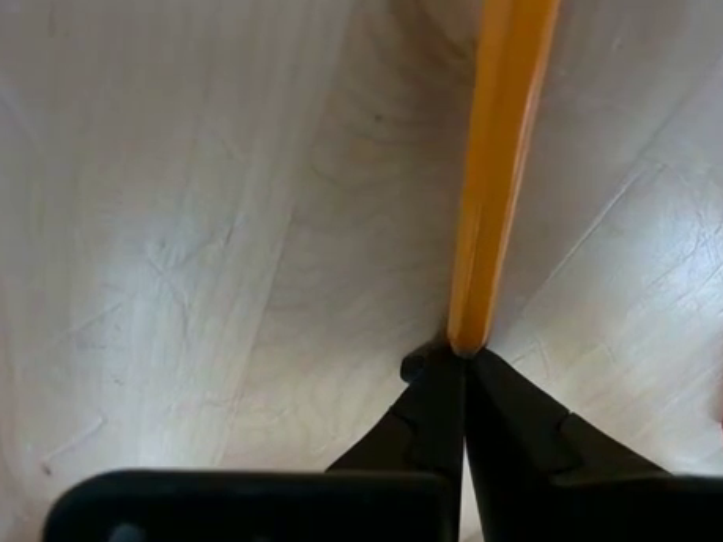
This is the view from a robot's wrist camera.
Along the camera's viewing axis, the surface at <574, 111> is 6.7 cm out.
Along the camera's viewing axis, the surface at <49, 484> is 13.3 cm out.
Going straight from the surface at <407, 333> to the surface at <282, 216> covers 3.5 cm.
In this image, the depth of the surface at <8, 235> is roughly 7.8 cm.
